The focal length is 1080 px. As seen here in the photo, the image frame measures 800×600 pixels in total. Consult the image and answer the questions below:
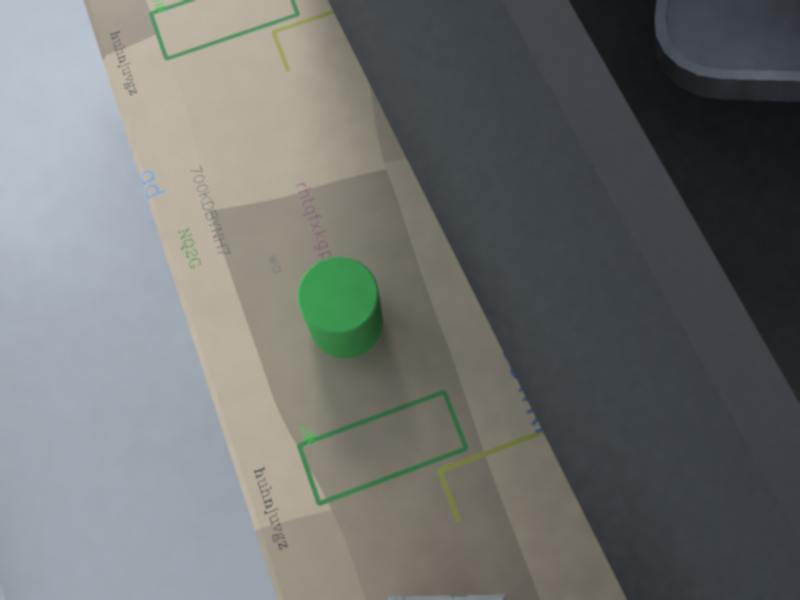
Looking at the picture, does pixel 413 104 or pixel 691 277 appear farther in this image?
pixel 413 104

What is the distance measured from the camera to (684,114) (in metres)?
0.37

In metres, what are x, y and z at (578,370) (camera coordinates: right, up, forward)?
(0.043, -0.017, 0.260)

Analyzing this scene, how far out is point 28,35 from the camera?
1.21 m

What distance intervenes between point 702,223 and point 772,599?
0.612 feet

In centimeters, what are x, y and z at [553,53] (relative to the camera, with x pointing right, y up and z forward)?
(2.7, 4.3, 19.1)

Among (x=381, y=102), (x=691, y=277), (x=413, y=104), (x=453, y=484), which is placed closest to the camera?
(x=691, y=277)

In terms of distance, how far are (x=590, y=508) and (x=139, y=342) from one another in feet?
2.79

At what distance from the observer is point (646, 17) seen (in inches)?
14.95

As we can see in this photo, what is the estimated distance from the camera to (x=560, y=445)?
1.063ft

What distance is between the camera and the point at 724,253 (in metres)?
0.35

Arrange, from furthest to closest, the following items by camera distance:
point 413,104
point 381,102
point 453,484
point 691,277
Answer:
1. point 381,102
2. point 453,484
3. point 413,104
4. point 691,277

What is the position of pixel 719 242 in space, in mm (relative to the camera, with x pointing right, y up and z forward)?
(105, 19, 356)

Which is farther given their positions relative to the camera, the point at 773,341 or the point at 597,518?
the point at 773,341

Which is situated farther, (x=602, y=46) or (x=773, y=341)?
(x=602, y=46)

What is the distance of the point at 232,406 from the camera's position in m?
0.35

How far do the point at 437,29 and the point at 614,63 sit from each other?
14.3cm

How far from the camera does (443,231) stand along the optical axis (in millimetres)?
361

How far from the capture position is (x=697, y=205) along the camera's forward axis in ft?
1.18

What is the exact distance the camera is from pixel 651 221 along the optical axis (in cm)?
18.2

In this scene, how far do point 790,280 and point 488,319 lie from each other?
99mm

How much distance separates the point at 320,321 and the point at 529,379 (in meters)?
0.07

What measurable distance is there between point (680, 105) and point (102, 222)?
877 millimetres
